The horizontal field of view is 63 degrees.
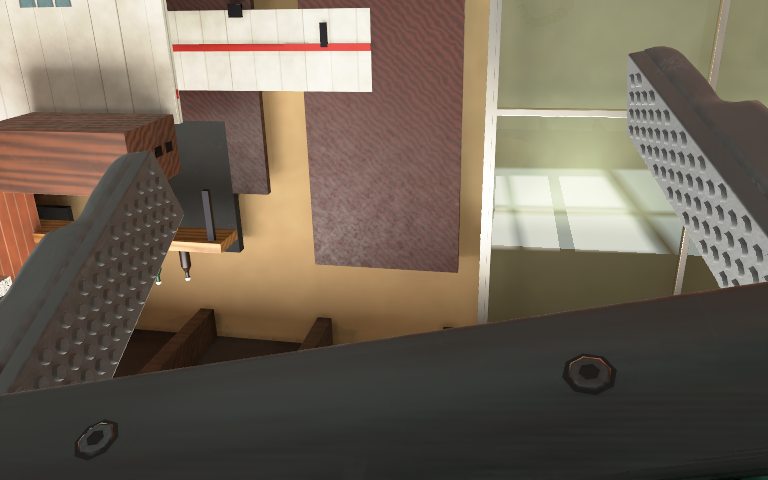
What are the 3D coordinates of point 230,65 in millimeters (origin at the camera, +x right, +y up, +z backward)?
(-879, 999, -3621)

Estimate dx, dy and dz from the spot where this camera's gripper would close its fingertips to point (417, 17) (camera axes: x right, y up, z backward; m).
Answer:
(0.176, 1.150, -3.186)

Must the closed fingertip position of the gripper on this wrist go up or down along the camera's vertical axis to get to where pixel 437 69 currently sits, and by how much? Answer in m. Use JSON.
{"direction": "up", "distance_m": 0.897}

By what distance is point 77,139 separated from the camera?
2.830m

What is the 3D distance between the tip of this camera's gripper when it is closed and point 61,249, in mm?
74

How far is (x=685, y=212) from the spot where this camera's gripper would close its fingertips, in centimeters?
6.8

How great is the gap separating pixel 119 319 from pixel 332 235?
3.786 metres

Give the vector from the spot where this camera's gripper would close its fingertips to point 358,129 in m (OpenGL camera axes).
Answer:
(-0.147, 0.609, -3.472)

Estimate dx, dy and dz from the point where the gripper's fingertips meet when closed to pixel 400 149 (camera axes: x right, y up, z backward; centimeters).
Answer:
(9.4, 49.4, -346.9)

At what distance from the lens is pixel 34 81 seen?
10.675 ft

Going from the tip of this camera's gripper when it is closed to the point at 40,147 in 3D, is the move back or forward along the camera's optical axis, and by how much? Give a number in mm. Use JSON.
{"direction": "forward", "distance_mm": 2731}

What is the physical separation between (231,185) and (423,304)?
144.7cm

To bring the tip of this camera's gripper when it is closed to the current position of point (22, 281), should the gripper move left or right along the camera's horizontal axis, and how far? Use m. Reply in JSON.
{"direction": "left", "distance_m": 0.068}

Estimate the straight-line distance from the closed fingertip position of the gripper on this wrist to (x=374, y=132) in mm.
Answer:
3511

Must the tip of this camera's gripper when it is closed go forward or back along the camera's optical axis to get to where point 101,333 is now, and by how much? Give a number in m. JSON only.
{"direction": "back", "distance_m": 0.030}

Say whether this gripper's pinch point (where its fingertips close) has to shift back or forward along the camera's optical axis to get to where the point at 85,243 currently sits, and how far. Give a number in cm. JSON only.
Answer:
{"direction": "back", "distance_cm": 2.7}

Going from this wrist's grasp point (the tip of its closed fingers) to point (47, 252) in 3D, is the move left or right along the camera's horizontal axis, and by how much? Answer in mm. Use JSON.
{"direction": "left", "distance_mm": 66}

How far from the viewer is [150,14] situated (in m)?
3.007

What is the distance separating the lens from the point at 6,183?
299.0cm

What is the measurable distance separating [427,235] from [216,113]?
4.751ft
